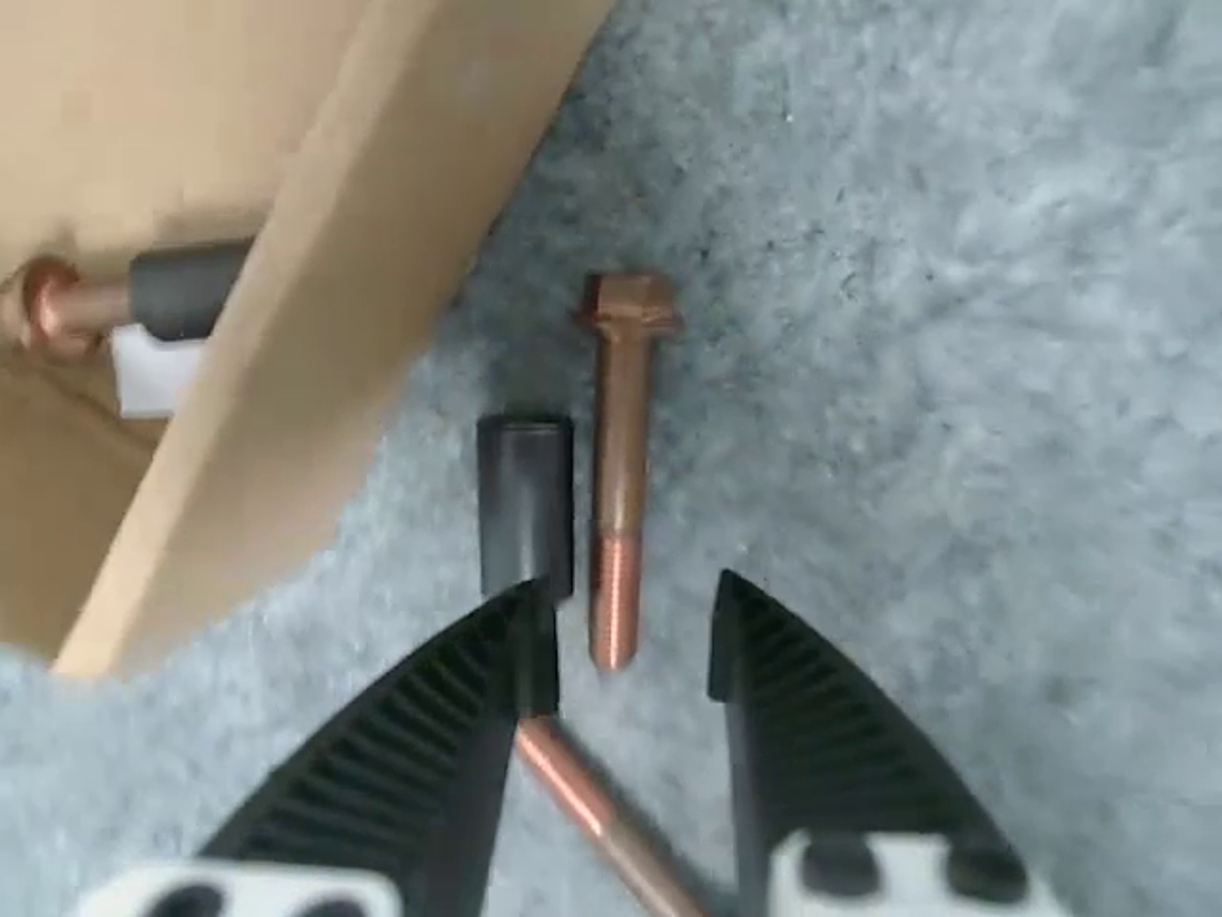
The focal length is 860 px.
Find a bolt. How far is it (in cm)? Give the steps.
Pixel: (615, 470)
Edges: (630, 274), (630, 656)
Size in pixels = 656 - 274 = 382 px
Real size ≈ 7.3 cm
Depth = focal length * real size / size in pixels = 860 * 7.3 / 382 = 16.4 cm
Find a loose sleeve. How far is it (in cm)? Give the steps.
Pixel: (526, 501)
Edges: (478, 507), (573, 507)
Size in pixels = 573 - 478 = 95 px
Real size ≈ 1.7 cm
Depth = focal length * real size / size in pixels = 860 * 1.7 / 95 = 15.4 cm
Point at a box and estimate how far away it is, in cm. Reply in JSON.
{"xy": [361, 285], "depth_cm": 11.7}
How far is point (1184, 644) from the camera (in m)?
0.158
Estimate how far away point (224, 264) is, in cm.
14.9
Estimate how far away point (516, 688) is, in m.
0.114
